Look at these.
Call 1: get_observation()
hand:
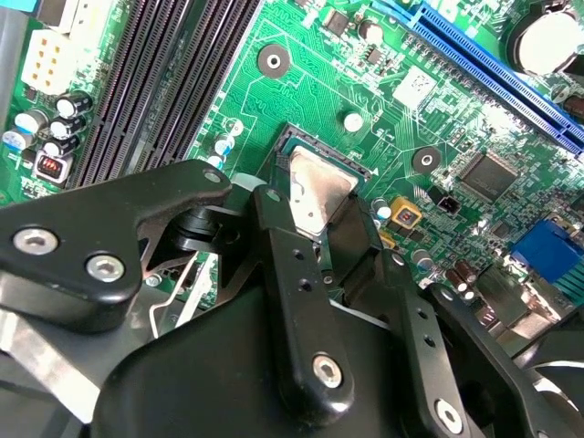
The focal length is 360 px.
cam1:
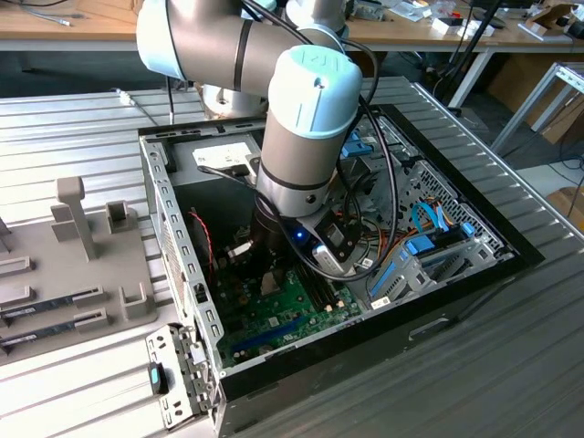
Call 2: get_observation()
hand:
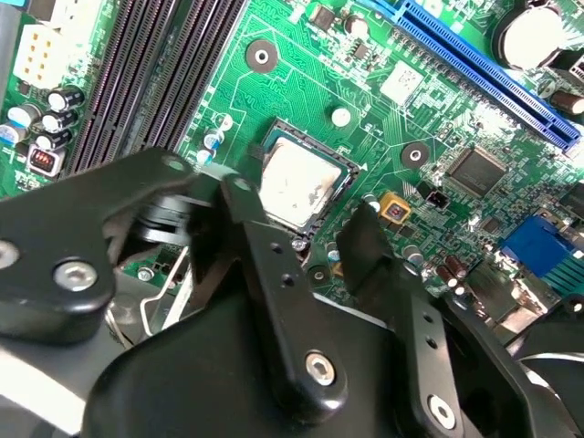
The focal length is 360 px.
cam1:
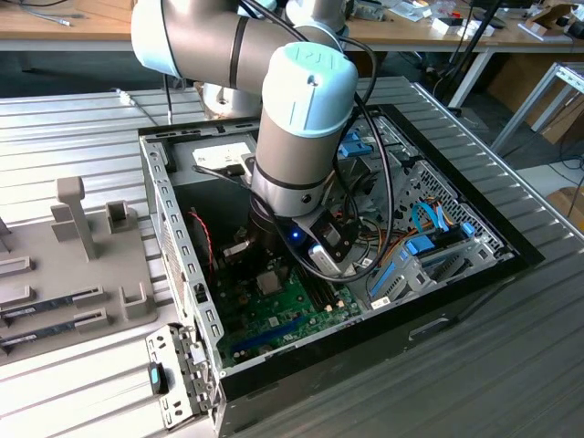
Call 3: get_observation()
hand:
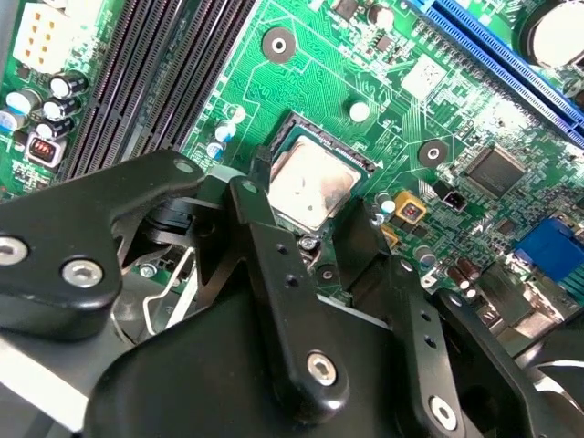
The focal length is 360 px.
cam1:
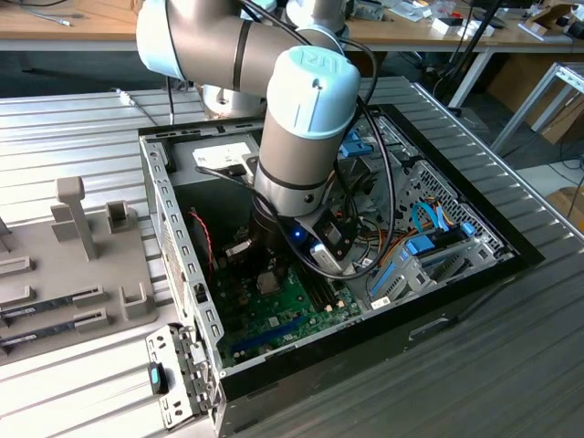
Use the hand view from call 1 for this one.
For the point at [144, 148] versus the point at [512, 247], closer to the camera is the point at [144, 148].
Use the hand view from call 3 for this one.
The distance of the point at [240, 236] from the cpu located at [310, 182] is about 6.2 cm.
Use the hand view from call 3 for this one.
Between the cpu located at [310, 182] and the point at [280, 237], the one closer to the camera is the point at [280, 237].
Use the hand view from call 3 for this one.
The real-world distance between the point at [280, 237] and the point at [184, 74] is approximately 7.4 cm.
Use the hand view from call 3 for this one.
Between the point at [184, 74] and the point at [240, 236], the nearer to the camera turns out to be the point at [240, 236].
